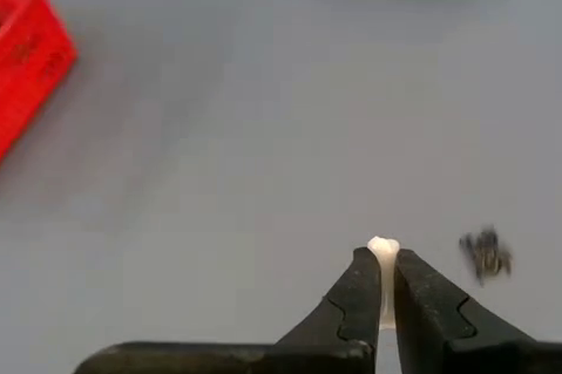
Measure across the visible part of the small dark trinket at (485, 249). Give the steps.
Physical span ≈ 2.5 cm
Edges: (478, 234), (497, 273)
Span in the image = sqrt((497 - 478)^2 + (273 - 234)^2) = 43 px
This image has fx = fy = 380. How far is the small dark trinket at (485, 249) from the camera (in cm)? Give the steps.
Depth = focal length * physical span / span in the image = 380 * 2.5 / 43 = 22.1 cm
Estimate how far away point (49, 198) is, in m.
0.244
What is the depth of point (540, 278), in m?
0.221
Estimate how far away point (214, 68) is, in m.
0.272
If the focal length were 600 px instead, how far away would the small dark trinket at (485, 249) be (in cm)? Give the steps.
Depth = focal length * physical span / span in the image = 600 * 2.5 / 43 = 34.9 cm
